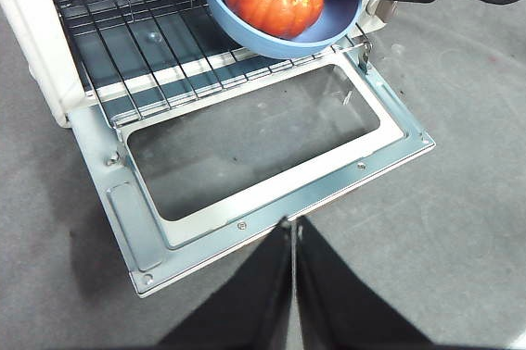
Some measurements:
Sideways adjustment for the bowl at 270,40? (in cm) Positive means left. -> 1.9
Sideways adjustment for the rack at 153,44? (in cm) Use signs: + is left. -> 14.1
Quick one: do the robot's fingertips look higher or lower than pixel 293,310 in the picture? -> higher
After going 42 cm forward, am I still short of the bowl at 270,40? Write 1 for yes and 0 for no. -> 0
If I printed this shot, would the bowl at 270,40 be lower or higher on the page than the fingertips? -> higher
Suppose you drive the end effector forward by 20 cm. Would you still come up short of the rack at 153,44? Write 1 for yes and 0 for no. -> 1
